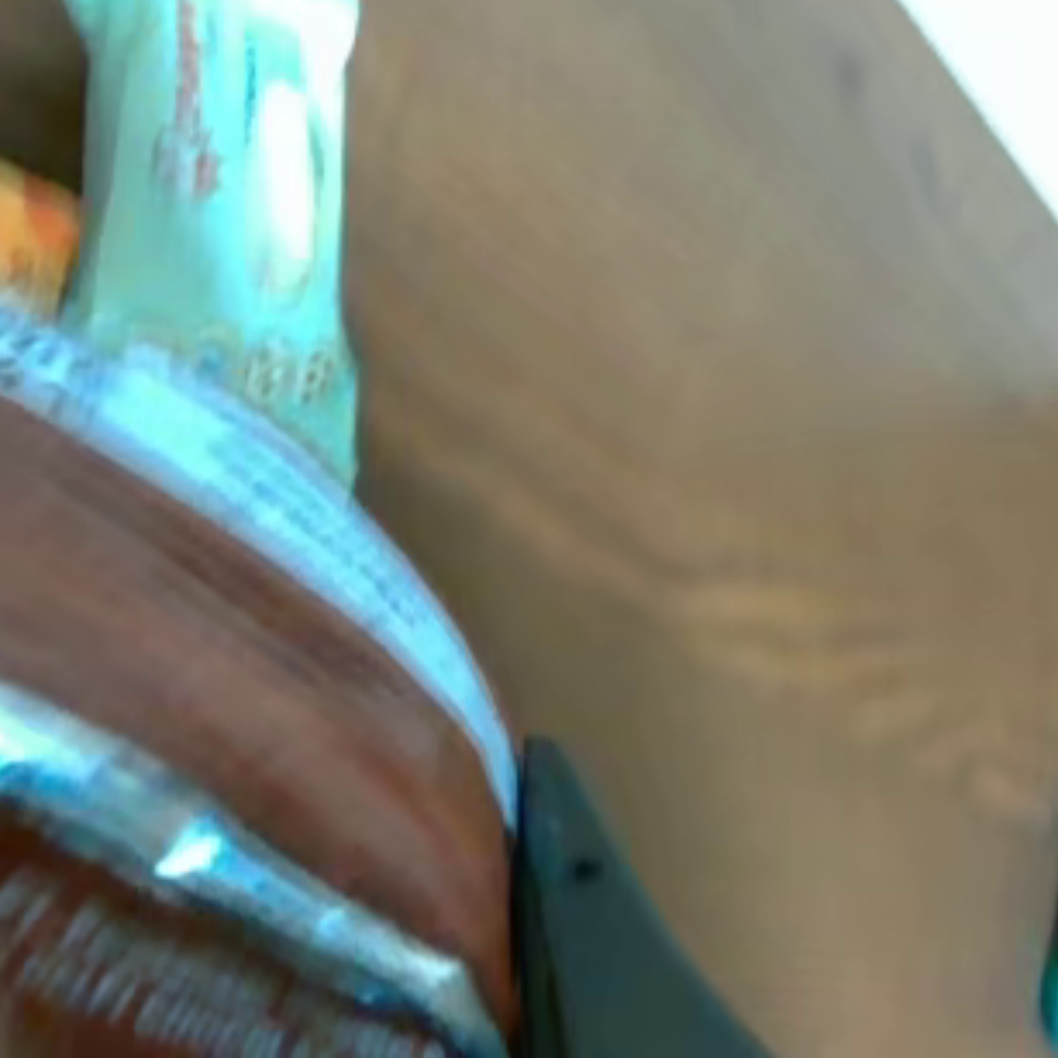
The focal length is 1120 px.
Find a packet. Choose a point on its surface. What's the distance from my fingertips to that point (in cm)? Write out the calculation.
Where the fingertips would meet: pixel (452, 843), depth ≈ 9.5 cm
Packet: pixel (215, 25), depth ≈ 22.5 cm
Forward = object depth - fingertip depth = 22.5 - 9.5 = 13.0 cm
Right of the fingertips ≈ -4.8 cm
Down from the fingertips ≈ -11.7 cm
Total distance = √(forward² + right² + down²) = √(13.0² + (-4.8)² + (-11.7)²) = 18.1 cm
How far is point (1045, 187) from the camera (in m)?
0.611
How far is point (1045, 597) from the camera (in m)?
0.579
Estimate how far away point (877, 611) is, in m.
0.457
